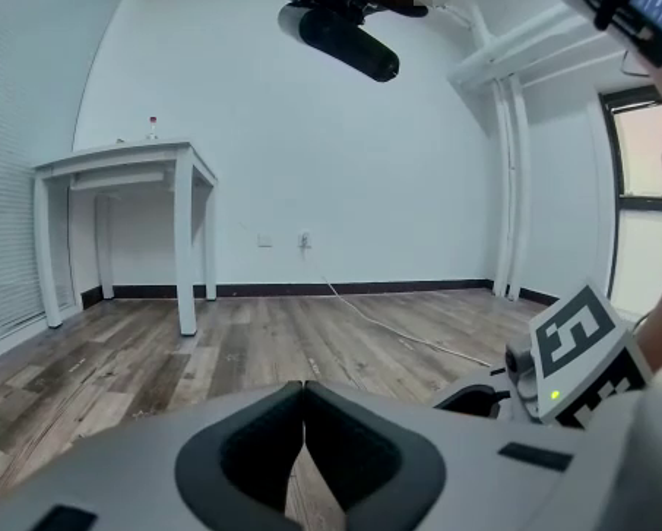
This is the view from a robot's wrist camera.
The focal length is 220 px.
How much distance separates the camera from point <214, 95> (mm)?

1067

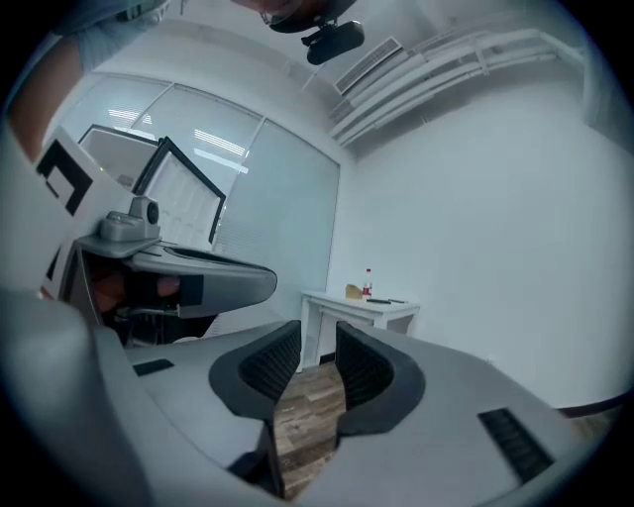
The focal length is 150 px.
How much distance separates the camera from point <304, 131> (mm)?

1610

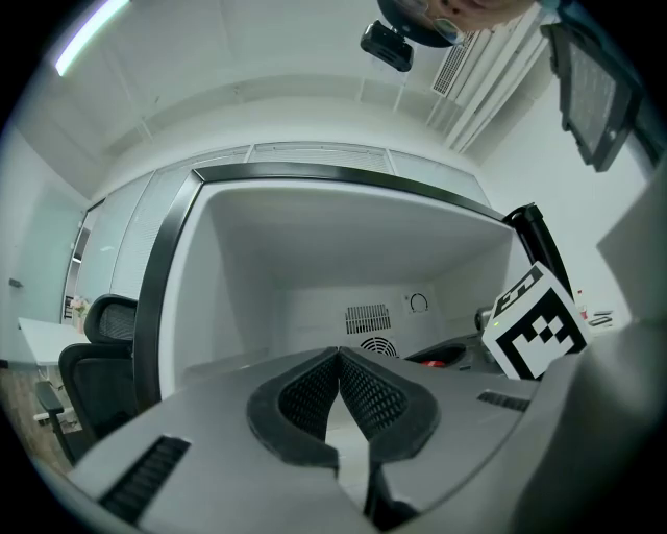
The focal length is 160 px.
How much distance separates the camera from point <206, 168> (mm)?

84

